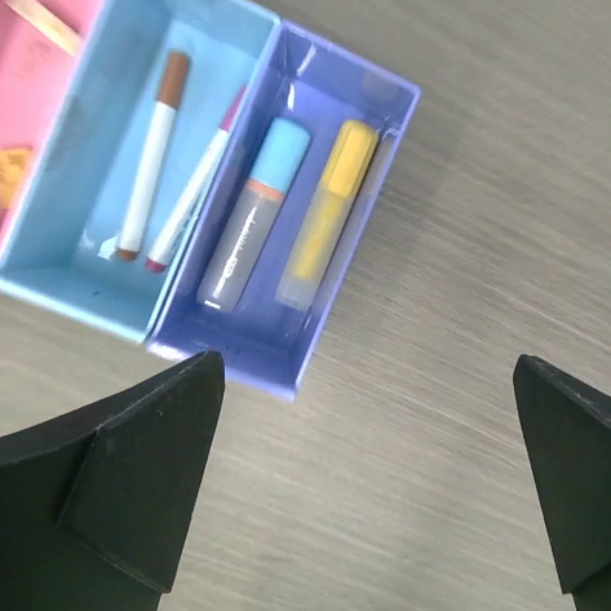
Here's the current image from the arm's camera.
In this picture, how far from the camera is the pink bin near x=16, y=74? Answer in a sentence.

From where the picture was taken, the pink bin near x=16, y=74 is about 283 millimetres away.

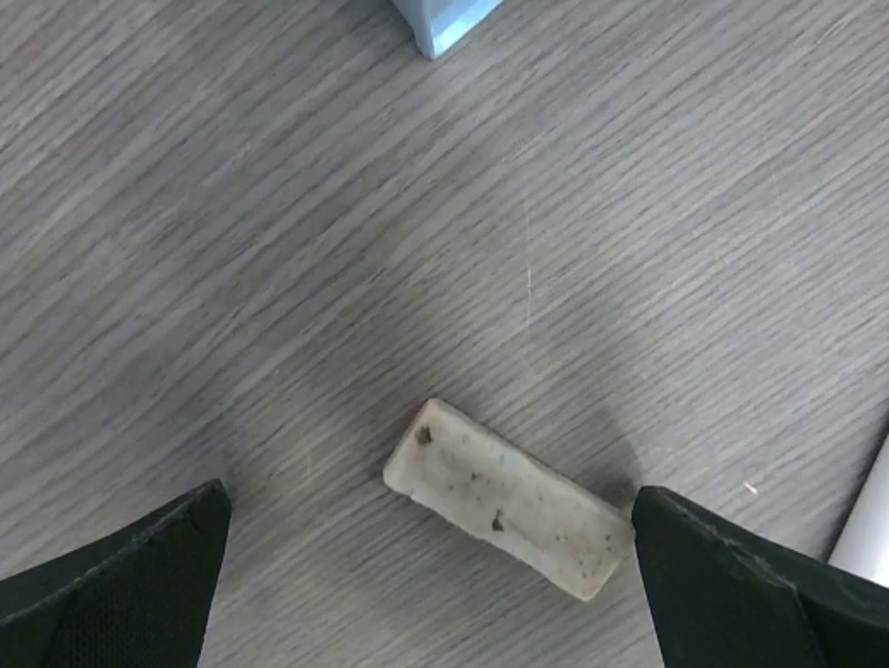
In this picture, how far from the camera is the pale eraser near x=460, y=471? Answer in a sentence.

From where the picture was taken, the pale eraser near x=460, y=471 is about 147 millimetres away.

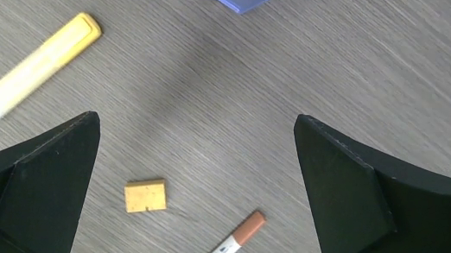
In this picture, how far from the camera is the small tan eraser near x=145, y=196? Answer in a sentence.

From where the picture was taken, the small tan eraser near x=145, y=196 is about 274 millimetres away.

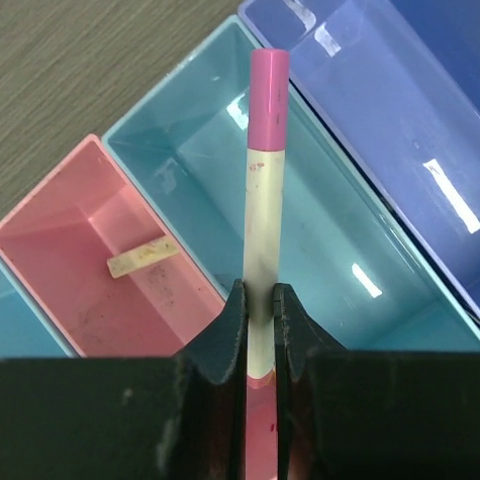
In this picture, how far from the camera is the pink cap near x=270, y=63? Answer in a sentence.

From where the picture was taken, the pink cap near x=270, y=63 is about 117 millimetres away.

